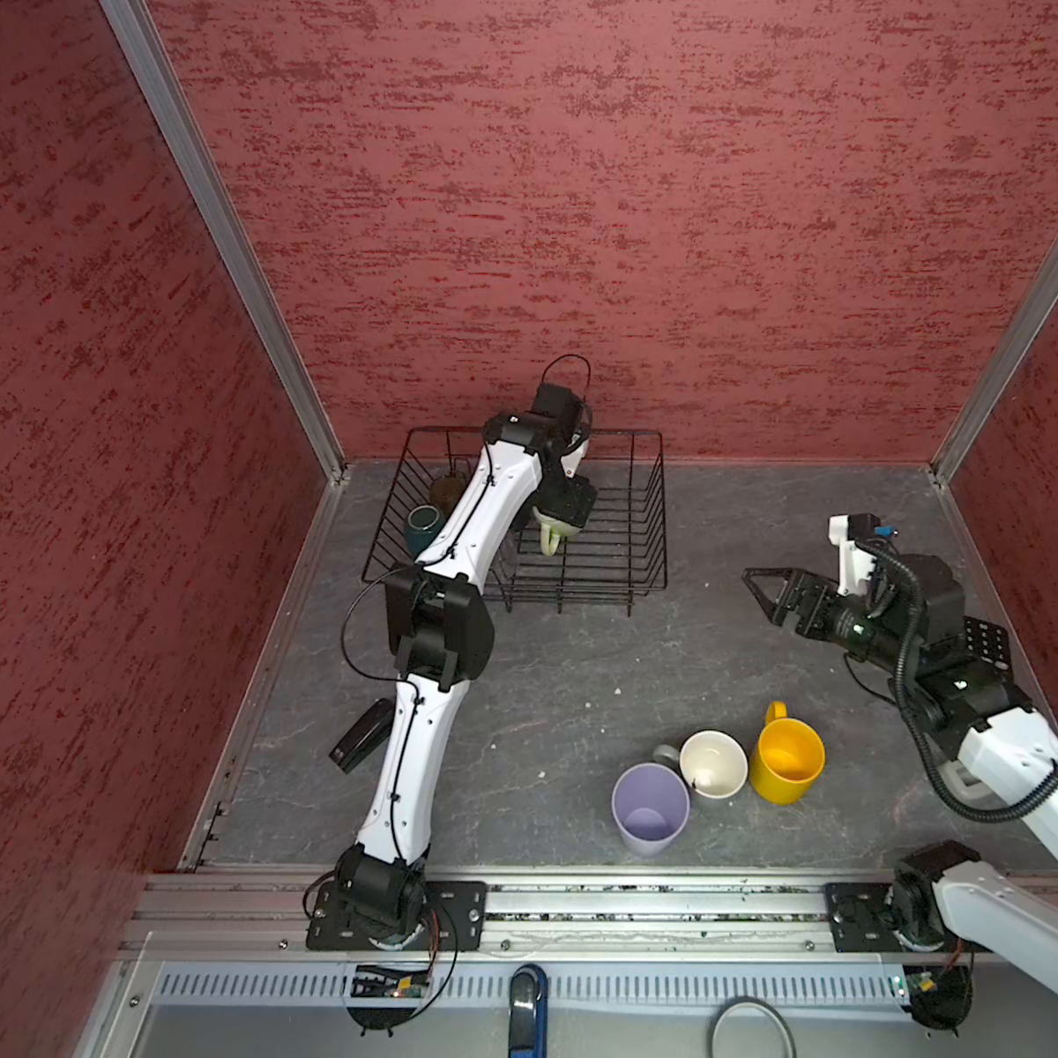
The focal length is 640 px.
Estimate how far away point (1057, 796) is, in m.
0.471
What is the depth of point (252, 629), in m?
1.007
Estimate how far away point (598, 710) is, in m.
0.925
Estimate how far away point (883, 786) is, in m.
0.864
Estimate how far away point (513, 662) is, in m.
0.971
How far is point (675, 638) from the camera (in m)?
1.002
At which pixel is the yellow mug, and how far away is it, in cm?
(787, 757), 86.4 cm
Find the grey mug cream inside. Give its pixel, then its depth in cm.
(716, 762), 85.9 cm
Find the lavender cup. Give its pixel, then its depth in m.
(650, 806), 0.831 m
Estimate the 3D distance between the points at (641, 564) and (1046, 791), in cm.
67.9
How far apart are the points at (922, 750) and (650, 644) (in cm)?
49.2
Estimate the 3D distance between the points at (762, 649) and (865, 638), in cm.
35.0
